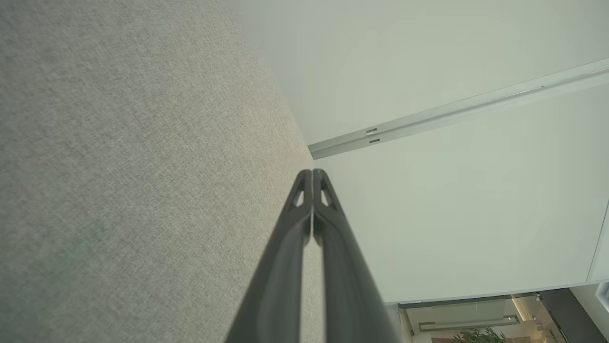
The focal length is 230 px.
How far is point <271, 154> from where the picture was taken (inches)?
12.0 in
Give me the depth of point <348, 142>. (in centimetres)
74.7 cm
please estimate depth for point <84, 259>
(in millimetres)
110 mm
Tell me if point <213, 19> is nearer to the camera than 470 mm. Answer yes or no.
Yes
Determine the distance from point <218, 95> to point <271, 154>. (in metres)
0.101 m
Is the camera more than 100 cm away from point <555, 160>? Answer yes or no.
No
